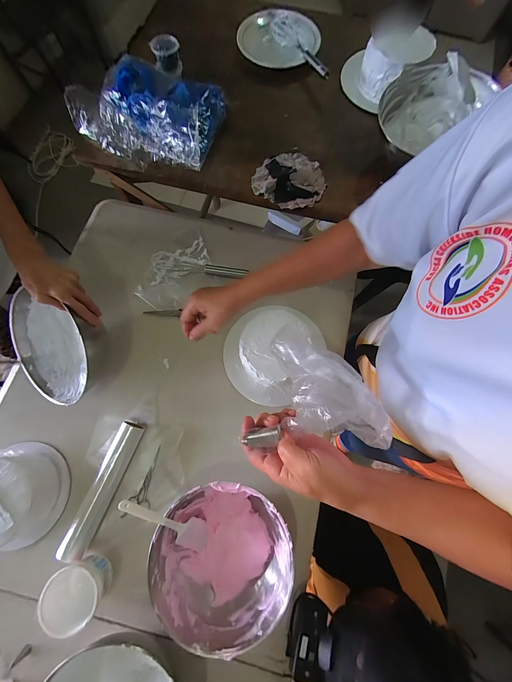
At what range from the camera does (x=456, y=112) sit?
1.810 feet

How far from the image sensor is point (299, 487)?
0.278m

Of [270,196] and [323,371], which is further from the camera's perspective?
[270,196]

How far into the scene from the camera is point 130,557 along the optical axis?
20.61 inches

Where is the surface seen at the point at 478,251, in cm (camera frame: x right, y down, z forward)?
(17.1, -6.9, 20.0)

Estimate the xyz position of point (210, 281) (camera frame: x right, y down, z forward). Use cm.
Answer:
(-12.0, -15.6, 68.4)

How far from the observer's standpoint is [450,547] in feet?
0.905

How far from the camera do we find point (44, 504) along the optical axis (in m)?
0.496

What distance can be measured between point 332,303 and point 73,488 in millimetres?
722

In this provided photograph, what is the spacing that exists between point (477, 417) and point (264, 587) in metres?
0.496

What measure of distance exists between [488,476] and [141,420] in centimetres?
59.2

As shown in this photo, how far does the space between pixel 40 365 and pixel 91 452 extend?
228mm

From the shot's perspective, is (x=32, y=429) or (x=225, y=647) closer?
(x=225, y=647)

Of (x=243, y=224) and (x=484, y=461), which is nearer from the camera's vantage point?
(x=484, y=461)

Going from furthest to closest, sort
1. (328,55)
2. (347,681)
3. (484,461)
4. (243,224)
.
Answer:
(243,224)
(328,55)
(347,681)
(484,461)

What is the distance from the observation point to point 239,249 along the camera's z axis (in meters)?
0.735

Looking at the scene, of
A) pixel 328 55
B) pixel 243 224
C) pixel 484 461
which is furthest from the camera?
pixel 243 224

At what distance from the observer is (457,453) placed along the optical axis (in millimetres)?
228

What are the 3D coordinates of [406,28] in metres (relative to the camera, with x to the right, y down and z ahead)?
(0.886, -1.841, 1.528)

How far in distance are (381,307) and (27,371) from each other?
145.9 centimetres

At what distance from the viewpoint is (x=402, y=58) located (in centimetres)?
59.4

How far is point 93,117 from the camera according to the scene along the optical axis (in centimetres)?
60.8

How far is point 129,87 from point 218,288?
62.3 cm
